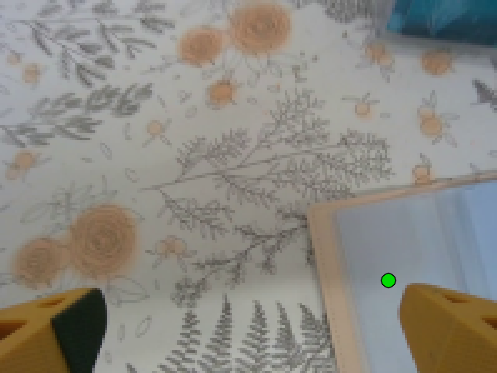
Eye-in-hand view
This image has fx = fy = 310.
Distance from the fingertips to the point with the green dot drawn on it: 11.3 centimeters.
